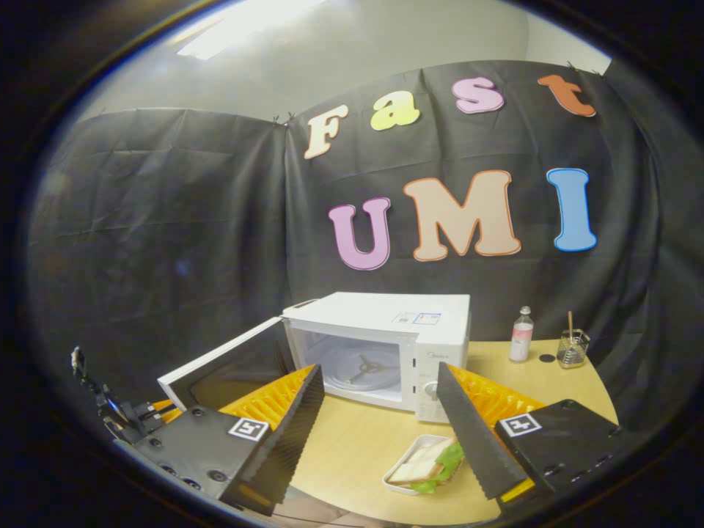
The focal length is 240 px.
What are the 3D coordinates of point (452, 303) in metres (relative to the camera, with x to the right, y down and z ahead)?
(0.229, 0.103, 0.496)

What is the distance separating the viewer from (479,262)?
662 mm

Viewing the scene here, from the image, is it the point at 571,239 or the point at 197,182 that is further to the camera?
the point at 197,182

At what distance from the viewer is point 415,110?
714 millimetres

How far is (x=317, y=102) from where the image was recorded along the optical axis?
1.055 meters

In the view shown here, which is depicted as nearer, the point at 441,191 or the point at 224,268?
the point at 441,191

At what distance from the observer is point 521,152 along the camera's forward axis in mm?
523

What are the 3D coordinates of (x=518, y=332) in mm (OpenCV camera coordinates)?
(468, 223, 519)

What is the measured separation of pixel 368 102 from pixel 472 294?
102.5 cm

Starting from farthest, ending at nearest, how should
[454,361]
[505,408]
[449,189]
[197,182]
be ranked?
1. [197,182]
2. [449,189]
3. [454,361]
4. [505,408]

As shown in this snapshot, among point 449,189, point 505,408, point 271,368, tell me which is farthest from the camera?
point 449,189

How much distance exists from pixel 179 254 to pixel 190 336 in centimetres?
44.9

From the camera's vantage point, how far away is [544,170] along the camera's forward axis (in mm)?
489

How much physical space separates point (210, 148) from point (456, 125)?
3.697ft

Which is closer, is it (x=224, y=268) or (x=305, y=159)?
(x=224, y=268)

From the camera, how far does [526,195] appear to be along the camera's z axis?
0.543 meters

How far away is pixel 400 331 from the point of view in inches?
14.95

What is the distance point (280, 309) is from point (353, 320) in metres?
0.787

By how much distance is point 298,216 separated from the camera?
1108mm

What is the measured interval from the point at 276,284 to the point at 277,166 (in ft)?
2.376

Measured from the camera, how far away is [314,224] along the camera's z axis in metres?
1.049

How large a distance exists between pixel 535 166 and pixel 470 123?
0.284 meters

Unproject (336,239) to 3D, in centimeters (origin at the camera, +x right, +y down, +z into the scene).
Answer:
(-6.7, -11.7, 98.0)
